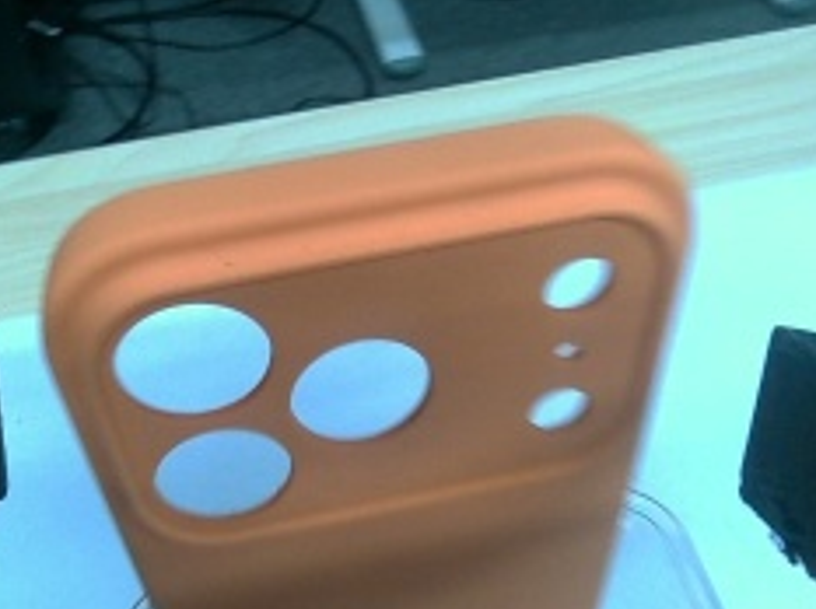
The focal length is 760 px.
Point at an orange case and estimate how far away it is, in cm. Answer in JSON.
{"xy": [379, 600], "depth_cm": 11.3}
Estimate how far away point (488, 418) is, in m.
0.095
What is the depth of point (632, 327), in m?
0.091
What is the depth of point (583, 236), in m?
0.081
